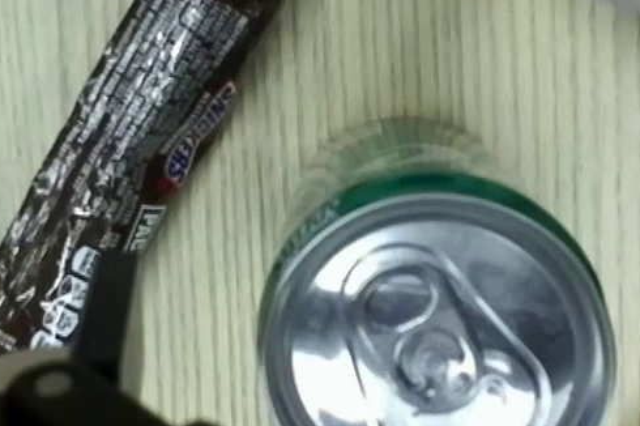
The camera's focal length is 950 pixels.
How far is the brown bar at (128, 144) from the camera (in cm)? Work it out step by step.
Actual span ≈ 3.4 cm
Edge pixels: (70, 113), (187, 176)
Apparent span = √((187 - 70)² + (176 - 113)²) = 133 px
Depth = focal length · actual span / apparent span = 950 · 3.4 / 133 = 24.3 cm
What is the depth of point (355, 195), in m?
0.152
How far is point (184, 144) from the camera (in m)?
0.237
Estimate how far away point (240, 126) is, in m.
0.250
